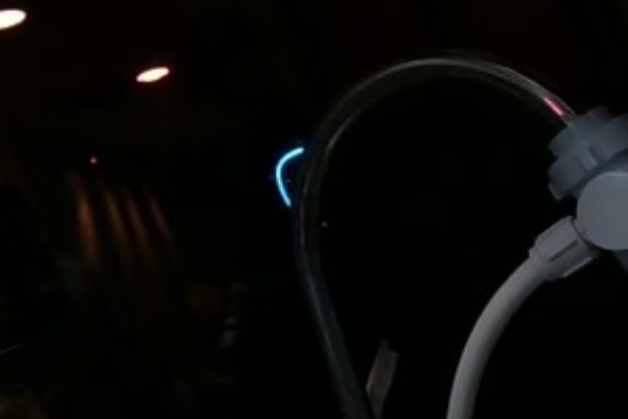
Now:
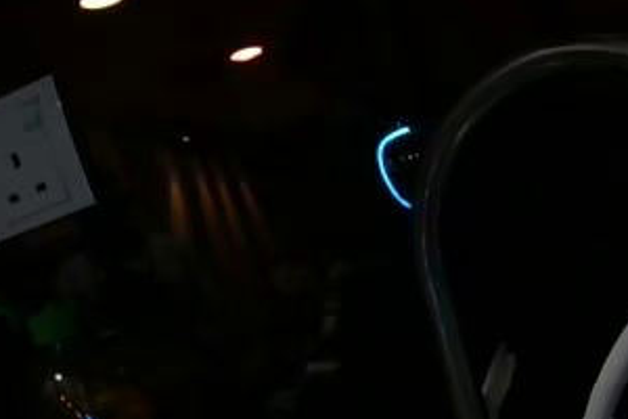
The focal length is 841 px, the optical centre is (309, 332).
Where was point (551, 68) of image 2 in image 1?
[409, 81]
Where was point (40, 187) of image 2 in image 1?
out of view
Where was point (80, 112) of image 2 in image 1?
out of view
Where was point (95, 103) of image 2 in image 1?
out of view
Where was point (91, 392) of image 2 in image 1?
out of view
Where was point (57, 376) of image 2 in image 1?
out of view
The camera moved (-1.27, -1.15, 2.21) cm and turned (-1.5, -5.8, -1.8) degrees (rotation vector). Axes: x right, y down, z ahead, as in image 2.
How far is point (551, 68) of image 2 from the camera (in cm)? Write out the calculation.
Same point in image 1: (409, 81)
Lens distortion: small
Corrected for the turn = (409, 81) rotated by (1.5, 5.8, 1.8) degrees = (506, 57)
Disparity in x = 506 - 551 = -45 px
Pixels from centre = 506 - 309 = 197 px
Depth = (focal length * move right - pixels from centre * move ahead) / disparity = (841 * (-1.27) - 197 * 2.21) / (-45) = (-1068.07 - 435.37) / (-45) = -1503.44 / (-45) = 33.4 cm
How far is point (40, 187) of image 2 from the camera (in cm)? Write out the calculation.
Same point in image 1: out of view, so can't triangulate
Estimated depth: about 52.0 cm
